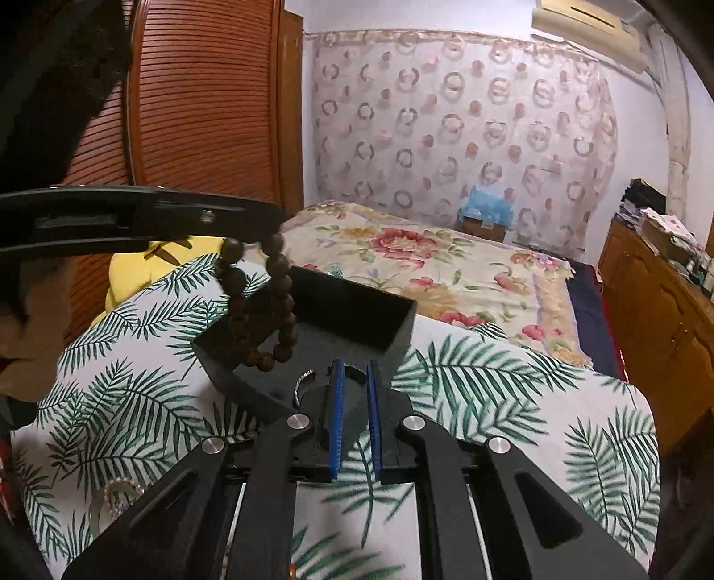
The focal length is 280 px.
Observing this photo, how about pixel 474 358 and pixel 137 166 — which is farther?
pixel 137 166

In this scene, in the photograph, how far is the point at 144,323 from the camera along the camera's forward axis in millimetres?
272

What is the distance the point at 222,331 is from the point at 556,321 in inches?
35.56

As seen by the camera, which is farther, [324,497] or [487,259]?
[487,259]

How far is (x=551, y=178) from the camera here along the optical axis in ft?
4.525

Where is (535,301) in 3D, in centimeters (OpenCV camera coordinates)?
(61.4, 0.1, 79.9)

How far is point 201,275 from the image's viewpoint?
36.6 cm

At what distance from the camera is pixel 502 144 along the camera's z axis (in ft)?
4.756

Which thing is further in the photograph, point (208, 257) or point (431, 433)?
point (208, 257)

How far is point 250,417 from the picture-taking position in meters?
0.188

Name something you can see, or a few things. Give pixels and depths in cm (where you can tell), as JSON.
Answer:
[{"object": "bracelet", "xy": [261, 304]}, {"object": "open black box", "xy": [357, 307], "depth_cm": 24.3}, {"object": "silver bangle", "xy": [306, 383]}]

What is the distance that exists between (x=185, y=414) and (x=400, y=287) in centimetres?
73.6

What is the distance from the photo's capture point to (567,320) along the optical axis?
2.350 ft

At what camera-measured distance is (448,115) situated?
4.915ft

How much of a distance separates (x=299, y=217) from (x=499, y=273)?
0.933 m

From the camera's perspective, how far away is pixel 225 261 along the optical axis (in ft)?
0.409

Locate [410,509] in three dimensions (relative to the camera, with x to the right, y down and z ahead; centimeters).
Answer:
(3.4, 13.0, 13.3)

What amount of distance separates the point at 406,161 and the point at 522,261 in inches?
47.76
